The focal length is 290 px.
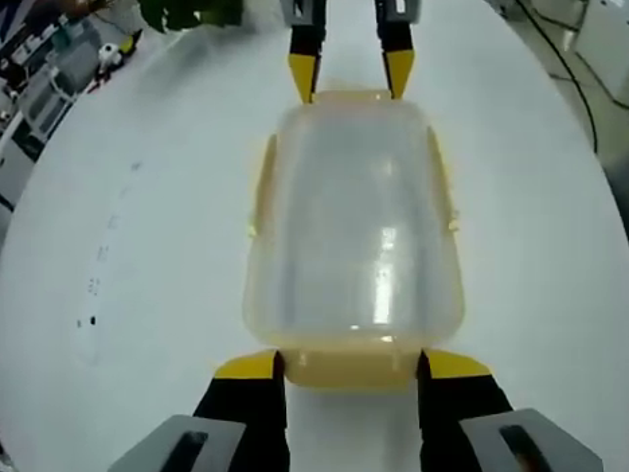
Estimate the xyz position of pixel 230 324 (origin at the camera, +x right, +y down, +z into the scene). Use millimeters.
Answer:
(-70, 72, 219)

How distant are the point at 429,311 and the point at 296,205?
0.14 meters

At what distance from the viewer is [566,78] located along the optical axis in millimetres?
1270

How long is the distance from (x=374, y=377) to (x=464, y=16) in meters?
0.62

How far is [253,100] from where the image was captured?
1.105ft

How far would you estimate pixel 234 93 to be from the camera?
353 mm

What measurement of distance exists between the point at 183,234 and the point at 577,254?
381 mm

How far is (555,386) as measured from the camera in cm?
14.1

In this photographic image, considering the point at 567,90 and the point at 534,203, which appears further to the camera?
the point at 567,90

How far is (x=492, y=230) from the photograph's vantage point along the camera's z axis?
209 millimetres

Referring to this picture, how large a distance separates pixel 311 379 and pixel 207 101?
0.38 m

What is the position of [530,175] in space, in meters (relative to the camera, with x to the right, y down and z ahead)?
(0.214, -0.059, 0.221)

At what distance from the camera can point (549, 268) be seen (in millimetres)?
183

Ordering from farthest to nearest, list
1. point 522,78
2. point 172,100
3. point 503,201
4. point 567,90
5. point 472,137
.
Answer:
point 567,90 → point 172,100 → point 522,78 → point 472,137 → point 503,201

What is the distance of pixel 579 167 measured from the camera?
0.692 feet

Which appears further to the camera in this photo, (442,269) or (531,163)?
(531,163)

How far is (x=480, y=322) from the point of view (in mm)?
182

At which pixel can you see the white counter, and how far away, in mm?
(156, 245), 267 mm
